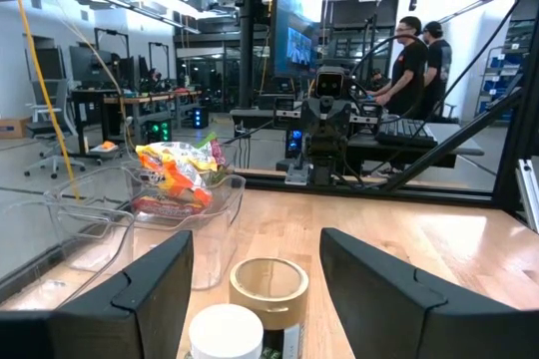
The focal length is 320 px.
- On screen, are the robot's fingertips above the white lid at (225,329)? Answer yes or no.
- yes
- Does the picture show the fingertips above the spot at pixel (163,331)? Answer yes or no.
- yes
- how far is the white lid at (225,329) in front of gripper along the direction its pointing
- 0.053 m
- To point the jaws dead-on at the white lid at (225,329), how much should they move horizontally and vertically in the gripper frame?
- 0.010 m left, 0.091 m down
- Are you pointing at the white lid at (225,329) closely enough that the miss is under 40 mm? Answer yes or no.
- no
